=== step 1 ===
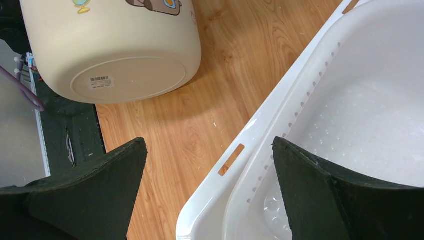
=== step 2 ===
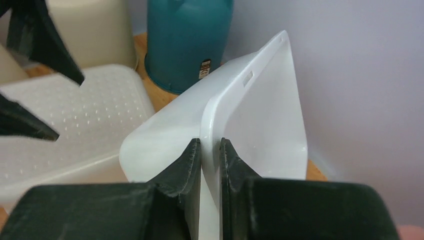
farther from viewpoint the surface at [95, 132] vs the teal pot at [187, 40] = teal pot at [187, 40]
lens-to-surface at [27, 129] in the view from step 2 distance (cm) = 19
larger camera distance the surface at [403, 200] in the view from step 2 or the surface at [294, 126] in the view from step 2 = surface at [403, 200] in the view from step 2
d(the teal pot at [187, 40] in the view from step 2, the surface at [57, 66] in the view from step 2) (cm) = 30
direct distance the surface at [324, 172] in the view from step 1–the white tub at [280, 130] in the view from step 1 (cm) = 12
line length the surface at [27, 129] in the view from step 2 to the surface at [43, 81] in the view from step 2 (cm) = 29
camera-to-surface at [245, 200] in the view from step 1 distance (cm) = 20
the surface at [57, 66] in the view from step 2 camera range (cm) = 25
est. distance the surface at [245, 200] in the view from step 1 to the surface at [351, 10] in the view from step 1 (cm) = 22
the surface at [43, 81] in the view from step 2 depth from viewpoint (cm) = 42
